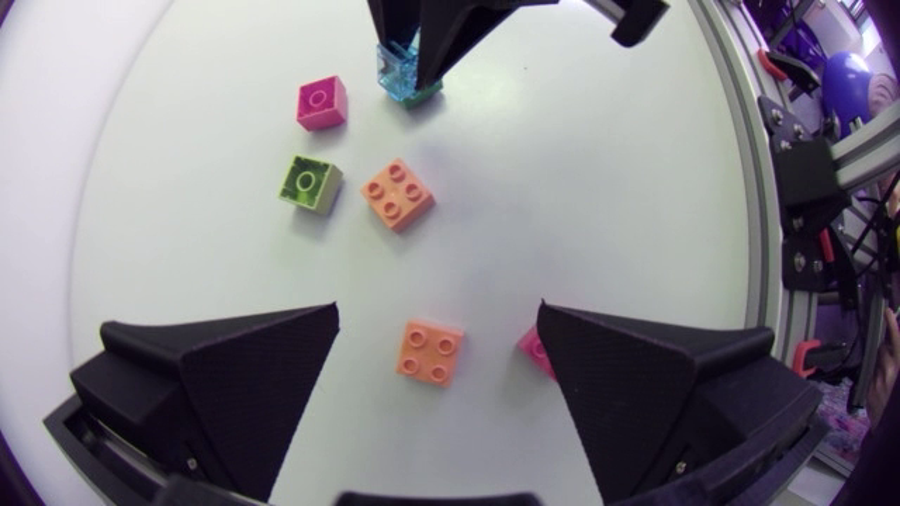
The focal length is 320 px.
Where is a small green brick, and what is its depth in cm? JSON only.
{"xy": [314, 176], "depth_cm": 19.2}
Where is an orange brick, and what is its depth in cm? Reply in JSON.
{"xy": [398, 196], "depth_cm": 18.1}
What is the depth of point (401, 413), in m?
0.174
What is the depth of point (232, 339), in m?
0.055
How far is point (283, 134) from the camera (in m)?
0.224
